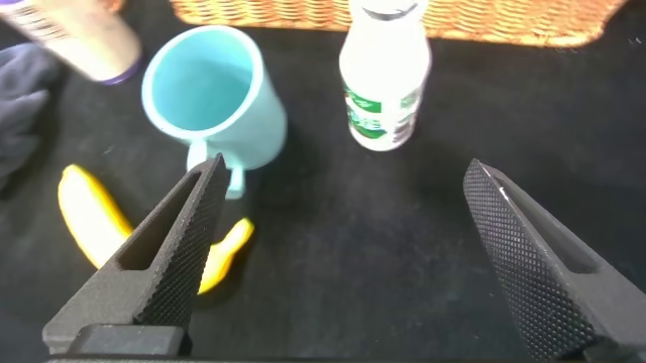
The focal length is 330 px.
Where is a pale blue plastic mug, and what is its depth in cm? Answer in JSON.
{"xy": [212, 102], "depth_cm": 26.4}
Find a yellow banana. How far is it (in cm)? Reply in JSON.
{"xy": [99, 227], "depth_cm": 26.2}
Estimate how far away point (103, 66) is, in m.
0.310
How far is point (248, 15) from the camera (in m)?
0.310
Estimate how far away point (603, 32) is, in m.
0.268
